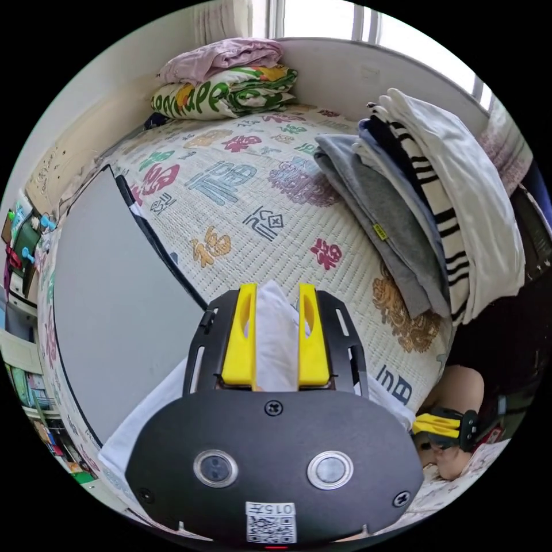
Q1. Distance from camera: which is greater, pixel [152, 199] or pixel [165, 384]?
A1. pixel [152, 199]

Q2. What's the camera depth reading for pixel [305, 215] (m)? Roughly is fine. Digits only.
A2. 0.36

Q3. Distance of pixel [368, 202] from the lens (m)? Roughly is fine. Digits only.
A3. 0.31

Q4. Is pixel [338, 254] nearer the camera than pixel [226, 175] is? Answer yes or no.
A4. Yes

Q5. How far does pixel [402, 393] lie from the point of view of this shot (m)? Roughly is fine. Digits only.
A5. 0.22

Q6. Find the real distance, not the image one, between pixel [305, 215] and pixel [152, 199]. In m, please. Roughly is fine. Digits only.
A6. 0.47

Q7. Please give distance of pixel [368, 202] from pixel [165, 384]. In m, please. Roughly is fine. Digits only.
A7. 0.53

